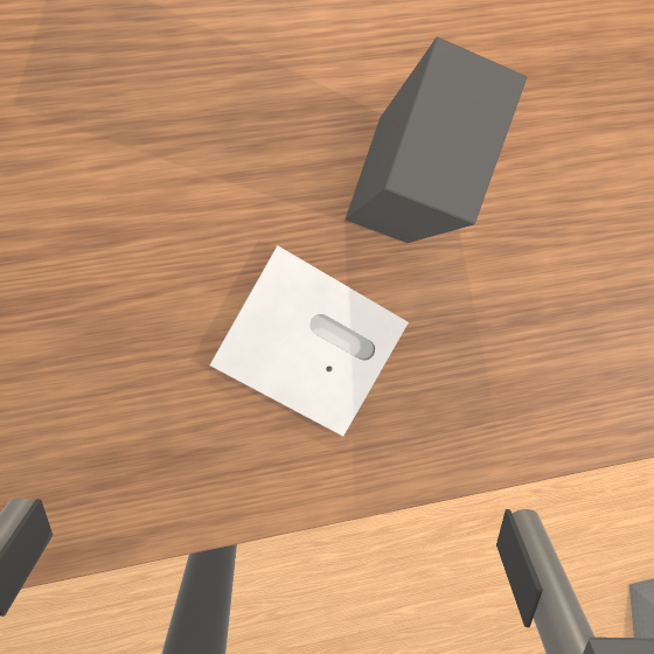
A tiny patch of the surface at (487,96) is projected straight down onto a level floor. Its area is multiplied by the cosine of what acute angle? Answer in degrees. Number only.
0

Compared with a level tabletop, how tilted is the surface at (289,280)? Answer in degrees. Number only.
0

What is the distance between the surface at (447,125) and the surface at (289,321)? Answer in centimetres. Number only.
18.3

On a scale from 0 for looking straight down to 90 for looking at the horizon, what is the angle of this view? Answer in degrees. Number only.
9

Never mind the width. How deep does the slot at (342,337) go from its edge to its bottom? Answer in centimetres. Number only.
0.7

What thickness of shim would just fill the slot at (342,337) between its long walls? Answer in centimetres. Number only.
1.7

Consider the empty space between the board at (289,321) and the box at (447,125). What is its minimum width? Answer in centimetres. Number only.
4.5

